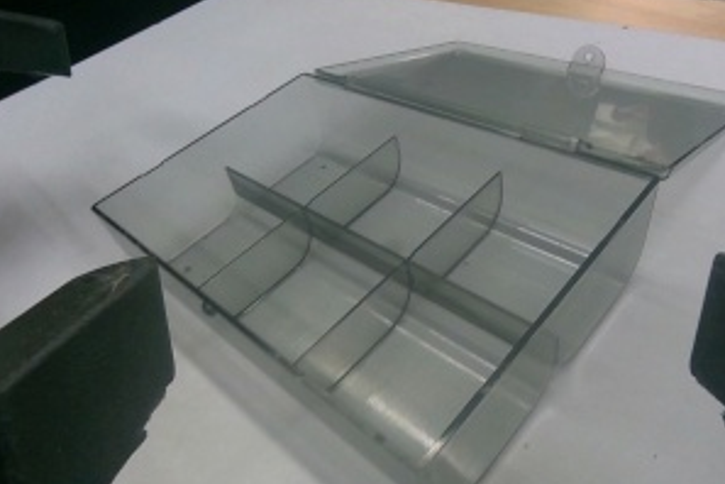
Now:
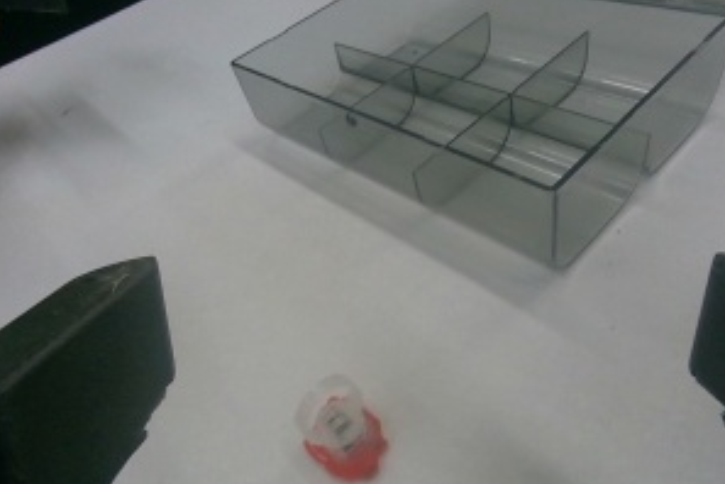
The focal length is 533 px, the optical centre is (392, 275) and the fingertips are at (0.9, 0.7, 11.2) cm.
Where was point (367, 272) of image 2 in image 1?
out of view
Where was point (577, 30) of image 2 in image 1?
[490, 168]
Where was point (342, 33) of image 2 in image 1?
[236, 154]
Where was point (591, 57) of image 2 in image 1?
[506, 202]
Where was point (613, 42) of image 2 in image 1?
[528, 184]
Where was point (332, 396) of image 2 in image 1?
out of view
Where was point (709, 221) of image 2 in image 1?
[630, 434]
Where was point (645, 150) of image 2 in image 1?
[557, 350]
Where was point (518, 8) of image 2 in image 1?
[427, 136]
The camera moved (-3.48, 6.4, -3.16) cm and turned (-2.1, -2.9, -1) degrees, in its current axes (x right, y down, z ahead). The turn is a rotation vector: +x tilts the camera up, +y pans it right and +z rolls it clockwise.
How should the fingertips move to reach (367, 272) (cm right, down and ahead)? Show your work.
Match in image 1: out of view, so can't triangulate
Depth by eye ≈ 20.8 cm
Right of the camera = (x - centre x) × depth / focal length = (367 - 392) × 20.8 / 533 = -1.0 cm
Down from the camera = (y - centre y) × depth / focal length = (272 - 275) × 20.8 / 533 = -0.1 cm
From the fingertips = (right, down, depth) - fingertips = (-1.0, -0.1, 20.8) - (0.9, 0.7, 11.2) = (-1.9, -0.8, 9.6) cm
Between the fingers? no
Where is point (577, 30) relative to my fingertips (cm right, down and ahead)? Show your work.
Match in image 1: (490, 168)
Lens distortion: small
With the camera's turn undone = (490, 168) rotated by (2.1, 2.9, 1) degrees = (521, 148)
Disparity in y = 148 - 30 = 118 px
Pixels from centre = 148 - 275 = -127 px
Depth = (focal length × move down - pixels from centre × move ahead) / disparity = (533 × 6.4 - (-127) × (-3.16)) / 118 = (3411.2 - 401.32) / 118 = 3009.88 / 118 = 25.5 cm
Right of the camera = (x - centre x) × depth / focal length = (577 - 392) × 25.5 / 533 = 8.9 cm
Down from the camera = (y - centre y) × depth / focal length = (30 - 275) × 25.5 / 533 = -11.7 cm
From the fingertips = (right, down, depth) - fingertips = (8.9, -11.7, 25.5) - (0.9, 0.7, 11.2) = (8.0, -12.4, 14.3) cm
Between the fingers? no
